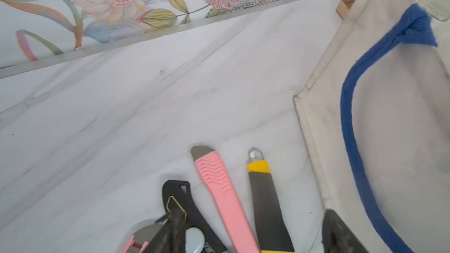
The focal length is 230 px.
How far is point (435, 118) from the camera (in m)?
0.148
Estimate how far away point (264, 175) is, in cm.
32.2
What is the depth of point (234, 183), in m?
0.324
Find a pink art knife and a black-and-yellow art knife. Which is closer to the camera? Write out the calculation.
Pink art knife: pixel (209, 163), depth ≈ 31.9 cm
Black-and-yellow art knife: pixel (277, 252), depth ≈ 27.4 cm
Comparison: 27.4 < 31.9
Answer: black-and-yellow art knife
